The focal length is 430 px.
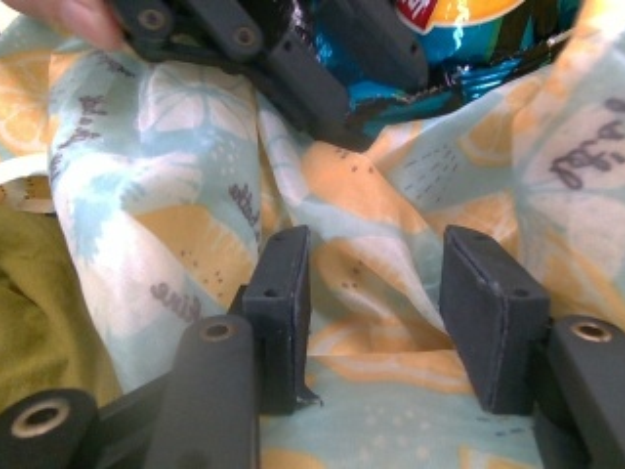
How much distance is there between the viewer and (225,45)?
0.386 feet

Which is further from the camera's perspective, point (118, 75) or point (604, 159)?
point (118, 75)

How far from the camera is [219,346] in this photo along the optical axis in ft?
0.215

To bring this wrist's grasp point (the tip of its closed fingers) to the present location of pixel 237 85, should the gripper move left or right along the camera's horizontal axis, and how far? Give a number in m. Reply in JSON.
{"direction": "left", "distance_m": 0.040}

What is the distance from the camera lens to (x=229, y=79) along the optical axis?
13.6cm

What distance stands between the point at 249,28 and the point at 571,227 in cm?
9.6

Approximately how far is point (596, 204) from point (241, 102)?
104 millimetres

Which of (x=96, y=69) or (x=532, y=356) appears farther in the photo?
(x=96, y=69)

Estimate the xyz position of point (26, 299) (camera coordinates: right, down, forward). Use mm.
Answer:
(-175, 40, 270)

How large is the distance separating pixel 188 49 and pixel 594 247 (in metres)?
0.113

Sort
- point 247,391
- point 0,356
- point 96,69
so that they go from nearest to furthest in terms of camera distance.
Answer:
1. point 247,391
2. point 96,69
3. point 0,356

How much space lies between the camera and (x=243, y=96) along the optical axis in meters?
0.137

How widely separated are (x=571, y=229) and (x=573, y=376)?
2.8cm

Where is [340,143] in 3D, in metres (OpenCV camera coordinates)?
(0.010, -0.031, 0.143)

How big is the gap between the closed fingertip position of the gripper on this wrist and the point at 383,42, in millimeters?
72

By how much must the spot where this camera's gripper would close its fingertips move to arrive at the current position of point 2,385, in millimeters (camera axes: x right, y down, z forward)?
(-176, 72, 118)

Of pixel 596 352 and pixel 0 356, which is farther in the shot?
pixel 0 356

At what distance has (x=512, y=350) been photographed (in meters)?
0.071

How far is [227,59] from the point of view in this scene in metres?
0.126

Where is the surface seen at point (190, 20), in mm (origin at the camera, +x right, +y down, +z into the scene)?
(-33, -59, 119)

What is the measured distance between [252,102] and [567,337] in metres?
0.112

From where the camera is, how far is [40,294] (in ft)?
0.884

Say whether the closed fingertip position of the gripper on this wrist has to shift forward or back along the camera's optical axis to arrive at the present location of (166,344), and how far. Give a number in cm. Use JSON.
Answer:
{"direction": "back", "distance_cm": 2.9}

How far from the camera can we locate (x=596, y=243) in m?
0.071

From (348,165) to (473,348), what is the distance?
0.080 metres

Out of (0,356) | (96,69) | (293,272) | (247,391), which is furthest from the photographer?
(0,356)

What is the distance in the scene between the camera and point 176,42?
0.123 m
